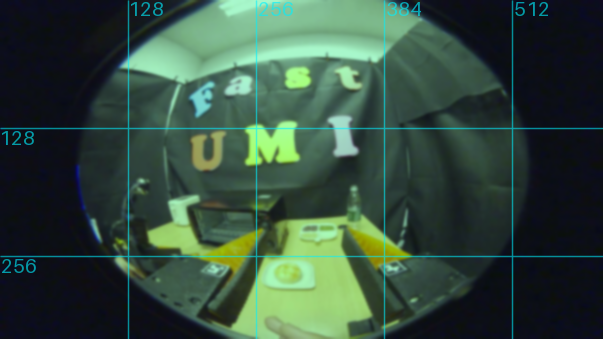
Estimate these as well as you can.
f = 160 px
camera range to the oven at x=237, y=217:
0.627 m
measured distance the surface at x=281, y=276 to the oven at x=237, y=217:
0.437 m
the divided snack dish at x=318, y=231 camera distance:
0.600 m
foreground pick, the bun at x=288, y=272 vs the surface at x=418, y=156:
the bun at x=288, y=272
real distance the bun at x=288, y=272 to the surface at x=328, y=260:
0.171 m
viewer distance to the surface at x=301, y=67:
0.958 m
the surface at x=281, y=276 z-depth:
0.272 m
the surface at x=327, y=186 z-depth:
0.908 m
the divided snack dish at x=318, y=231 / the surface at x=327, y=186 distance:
0.371 m
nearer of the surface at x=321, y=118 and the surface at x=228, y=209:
the surface at x=228, y=209
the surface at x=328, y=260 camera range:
0.395 m
